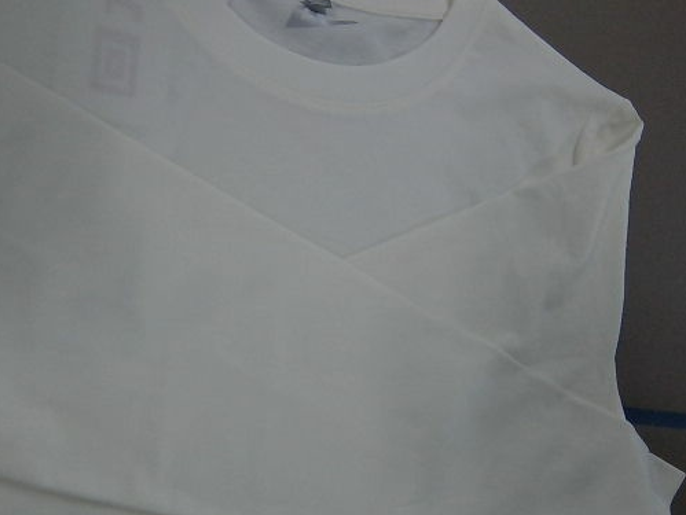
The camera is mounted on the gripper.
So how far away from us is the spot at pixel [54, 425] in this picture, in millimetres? 256 mm
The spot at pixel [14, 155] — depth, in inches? 10.4 in
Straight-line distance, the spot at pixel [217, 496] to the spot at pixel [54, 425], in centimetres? 7.7 cm
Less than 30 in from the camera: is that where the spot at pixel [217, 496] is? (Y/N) Y
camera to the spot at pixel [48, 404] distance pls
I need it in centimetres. 25.6 cm
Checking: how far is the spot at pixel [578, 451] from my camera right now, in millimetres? 372 mm
